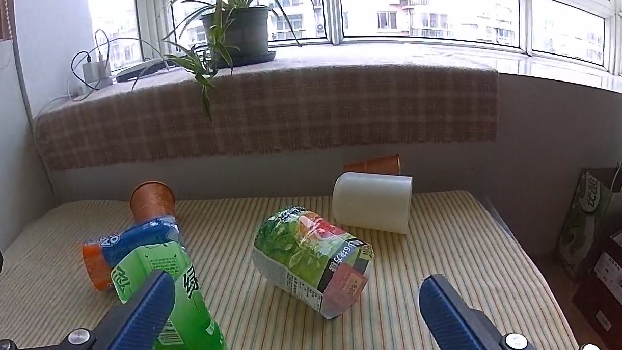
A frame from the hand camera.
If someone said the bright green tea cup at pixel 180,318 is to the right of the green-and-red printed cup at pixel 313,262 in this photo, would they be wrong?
Yes.

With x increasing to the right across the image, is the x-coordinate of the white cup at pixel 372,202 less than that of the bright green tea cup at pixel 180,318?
No.

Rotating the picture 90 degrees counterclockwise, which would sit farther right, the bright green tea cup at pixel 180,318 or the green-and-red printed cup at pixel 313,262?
The bright green tea cup.

